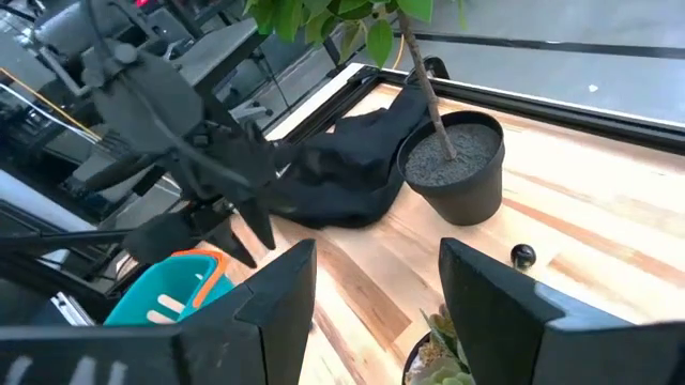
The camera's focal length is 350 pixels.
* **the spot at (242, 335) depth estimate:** 5.3 centimetres
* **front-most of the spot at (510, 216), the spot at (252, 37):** The spot at (510, 216)
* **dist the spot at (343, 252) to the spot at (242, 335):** 44.8 centimetres
